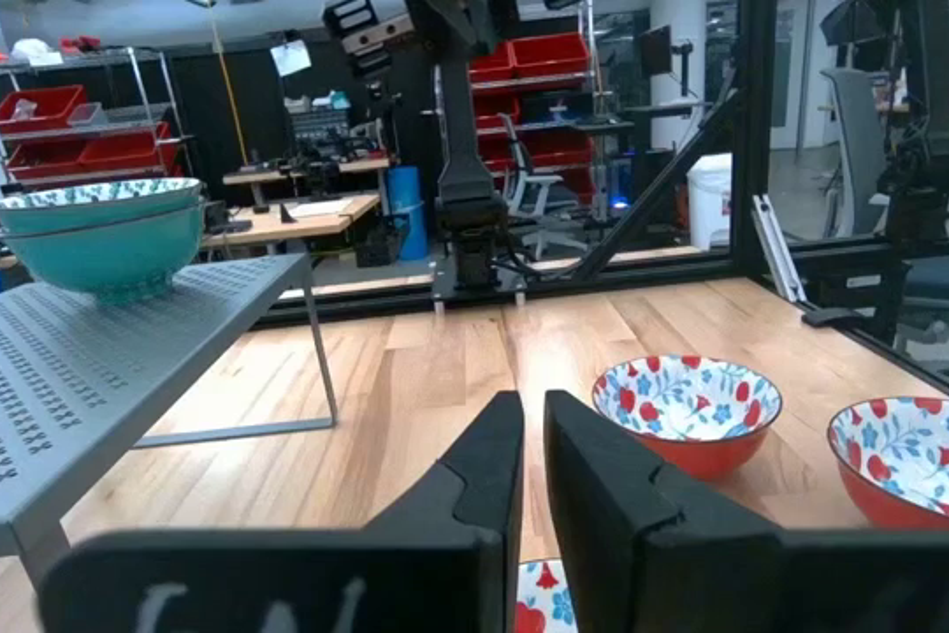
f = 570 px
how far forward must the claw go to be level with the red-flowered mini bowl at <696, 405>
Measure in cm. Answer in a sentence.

Along where the gripper points, the separation between its tips and the red-flowered mini bowl at <696, 405> is 28.2 cm.

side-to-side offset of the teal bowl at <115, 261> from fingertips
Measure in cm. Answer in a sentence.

The TCP must translate sideways to align with the teal bowl at <115, 261>, by 23.2 cm to the left.

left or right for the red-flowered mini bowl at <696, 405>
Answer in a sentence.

To line up with the red-flowered mini bowl at <696, 405>, the gripper must shift right.

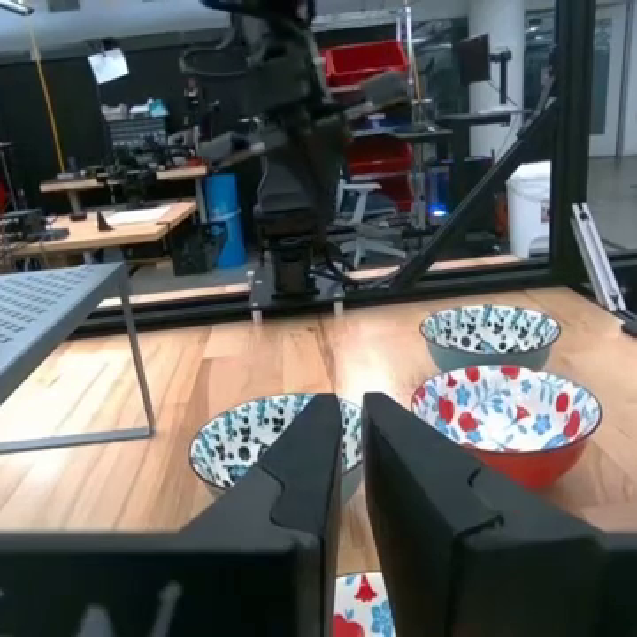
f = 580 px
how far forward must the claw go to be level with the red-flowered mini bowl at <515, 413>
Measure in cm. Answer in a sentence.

Along where the gripper points, the separation between its tips and the red-flowered mini bowl at <515, 413> is 28.1 cm.

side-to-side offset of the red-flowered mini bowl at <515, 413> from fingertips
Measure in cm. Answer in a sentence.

The TCP must translate sideways to align with the red-flowered mini bowl at <515, 413>, by 14.8 cm to the right.

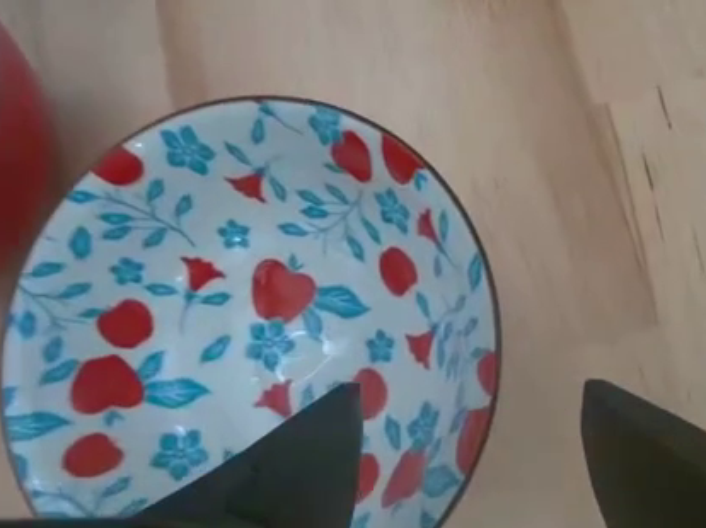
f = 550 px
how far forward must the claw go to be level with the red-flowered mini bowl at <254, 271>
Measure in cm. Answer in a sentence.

Along where the gripper points, the separation between its tips and the red-flowered mini bowl at <254, 271> is 6.6 cm.

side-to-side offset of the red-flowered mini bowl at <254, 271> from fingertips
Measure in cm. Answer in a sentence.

The TCP must translate sideways to align with the red-flowered mini bowl at <254, 271>, by 6.2 cm to the left.

